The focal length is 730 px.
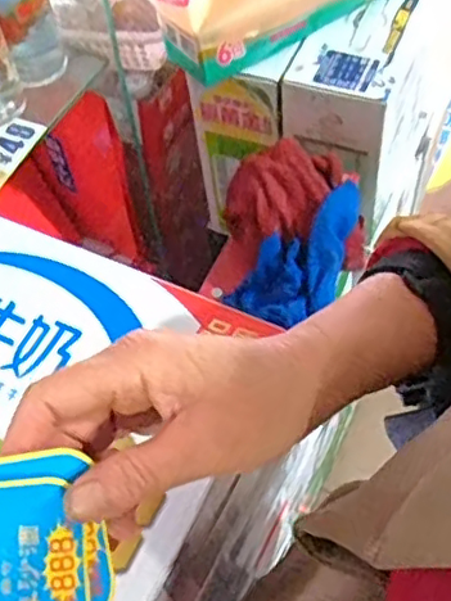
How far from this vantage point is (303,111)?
2.668 ft

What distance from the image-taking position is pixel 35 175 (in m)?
1.04

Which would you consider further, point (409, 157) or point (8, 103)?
point (409, 157)

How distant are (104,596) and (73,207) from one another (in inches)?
33.04

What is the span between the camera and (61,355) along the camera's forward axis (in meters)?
0.45

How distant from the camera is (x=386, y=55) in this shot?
31.30 inches

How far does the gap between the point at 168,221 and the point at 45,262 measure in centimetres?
58.0

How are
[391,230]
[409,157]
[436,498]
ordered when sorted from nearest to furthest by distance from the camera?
[436,498]
[391,230]
[409,157]

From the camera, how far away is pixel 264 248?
73.1 centimetres

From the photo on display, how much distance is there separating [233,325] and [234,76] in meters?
0.44

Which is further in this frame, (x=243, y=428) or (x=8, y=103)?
(x=8, y=103)

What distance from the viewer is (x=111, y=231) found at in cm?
106.3

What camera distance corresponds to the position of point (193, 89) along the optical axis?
0.85 meters

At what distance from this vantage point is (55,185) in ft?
3.44

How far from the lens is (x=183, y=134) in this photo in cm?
101.5

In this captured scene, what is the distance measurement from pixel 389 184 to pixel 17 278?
70.3 cm

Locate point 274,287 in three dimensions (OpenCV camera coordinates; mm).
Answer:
(48, -13, 719)

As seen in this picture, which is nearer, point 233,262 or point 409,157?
point 233,262

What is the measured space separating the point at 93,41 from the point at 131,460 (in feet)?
2.27

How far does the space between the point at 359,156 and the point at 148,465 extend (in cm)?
62.1

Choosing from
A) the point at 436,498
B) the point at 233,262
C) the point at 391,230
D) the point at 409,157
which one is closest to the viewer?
the point at 436,498

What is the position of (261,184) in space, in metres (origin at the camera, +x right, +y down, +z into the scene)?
(0.036, -0.117, 0.738)

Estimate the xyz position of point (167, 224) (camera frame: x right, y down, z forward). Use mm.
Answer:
(-83, -110, 1055)
